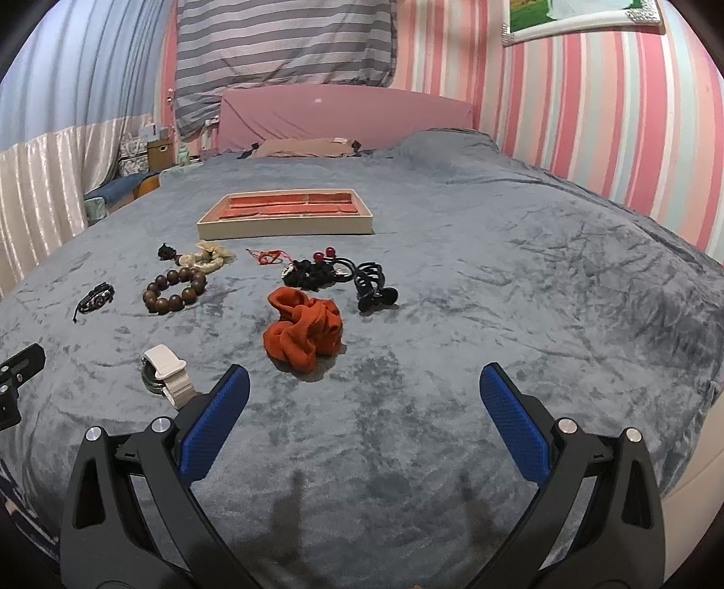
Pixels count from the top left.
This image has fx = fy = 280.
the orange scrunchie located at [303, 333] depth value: 21.2 cm.
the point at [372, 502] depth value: 14.0 cm.
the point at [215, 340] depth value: 25.2 cm.
